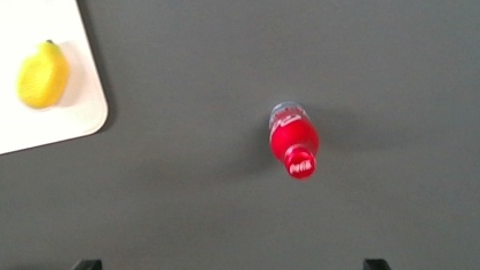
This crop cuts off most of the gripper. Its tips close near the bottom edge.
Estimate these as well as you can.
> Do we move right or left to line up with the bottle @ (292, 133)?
Right!
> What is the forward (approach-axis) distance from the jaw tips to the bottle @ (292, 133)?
Close to 28.7cm.
